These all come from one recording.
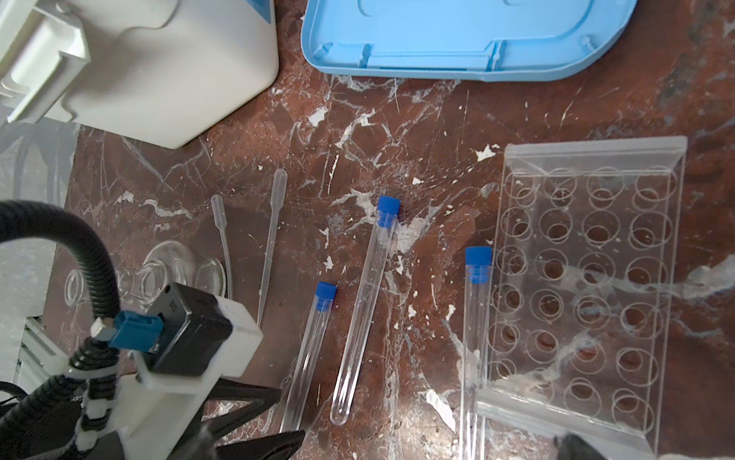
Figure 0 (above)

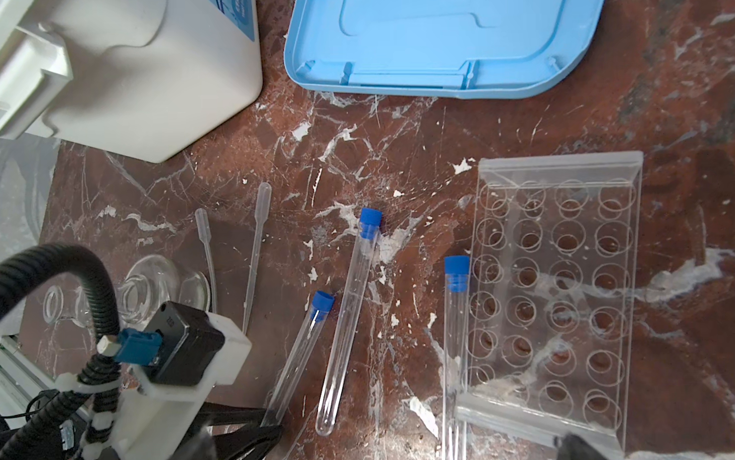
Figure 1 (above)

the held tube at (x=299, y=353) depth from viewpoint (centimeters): 27.8
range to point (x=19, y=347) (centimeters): 57.4
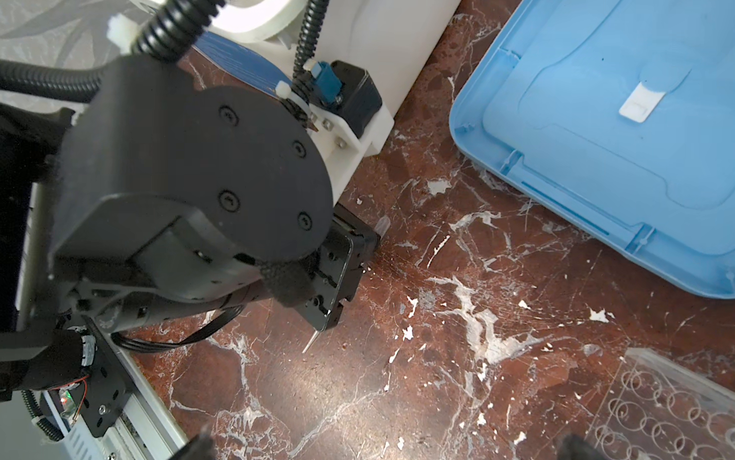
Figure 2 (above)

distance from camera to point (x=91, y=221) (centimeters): 9.3
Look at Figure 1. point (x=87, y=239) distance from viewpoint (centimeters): 50.7
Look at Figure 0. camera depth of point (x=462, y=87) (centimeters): 24.2
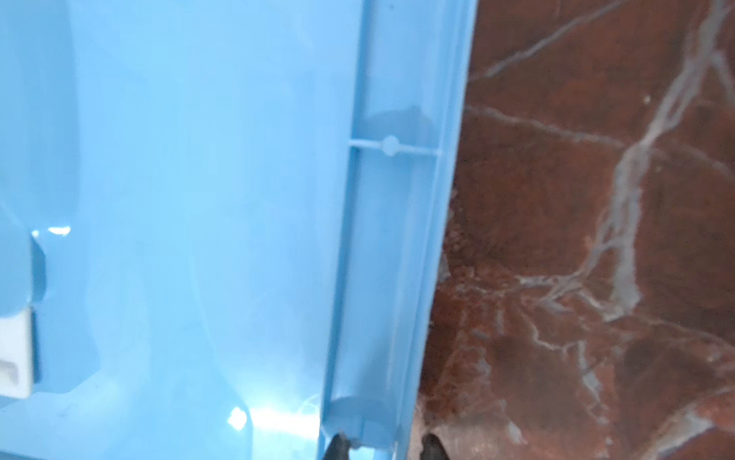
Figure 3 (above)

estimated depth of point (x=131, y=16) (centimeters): 9.0
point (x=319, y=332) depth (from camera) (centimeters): 9.5
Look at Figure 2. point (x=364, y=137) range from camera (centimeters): 21.7
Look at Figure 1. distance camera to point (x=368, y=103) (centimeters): 28.7
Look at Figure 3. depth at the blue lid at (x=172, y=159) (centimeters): 9.4
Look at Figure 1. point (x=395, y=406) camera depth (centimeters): 22.9
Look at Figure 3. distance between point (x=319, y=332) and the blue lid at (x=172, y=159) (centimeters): 5.8
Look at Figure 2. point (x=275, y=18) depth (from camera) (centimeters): 18.5
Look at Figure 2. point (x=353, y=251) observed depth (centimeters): 20.5
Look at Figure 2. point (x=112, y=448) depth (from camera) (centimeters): 38.4
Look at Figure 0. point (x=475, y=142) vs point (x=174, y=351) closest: point (x=174, y=351)
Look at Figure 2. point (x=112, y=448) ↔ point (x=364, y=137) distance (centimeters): 43.7
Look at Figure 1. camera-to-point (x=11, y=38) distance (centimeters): 23.5
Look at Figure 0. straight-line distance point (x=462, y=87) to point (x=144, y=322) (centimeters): 22.9
